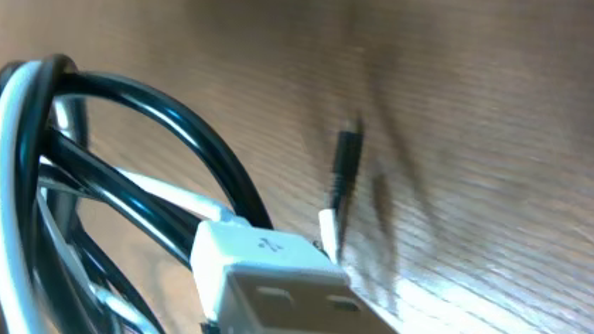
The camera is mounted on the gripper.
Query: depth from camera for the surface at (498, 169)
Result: Around 7.5 inches.
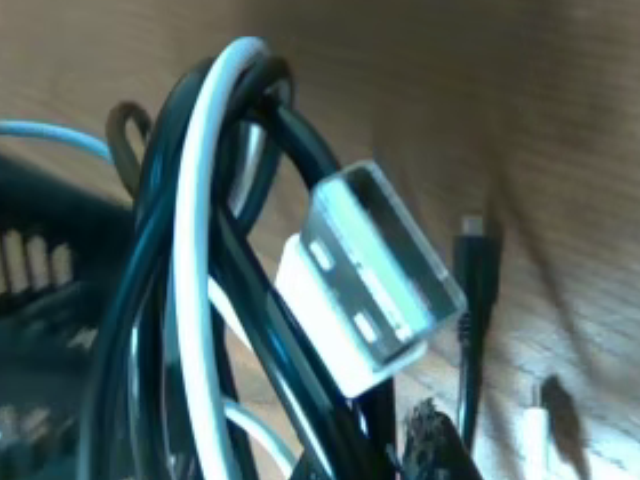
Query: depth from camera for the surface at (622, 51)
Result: Around 7.5 inches.
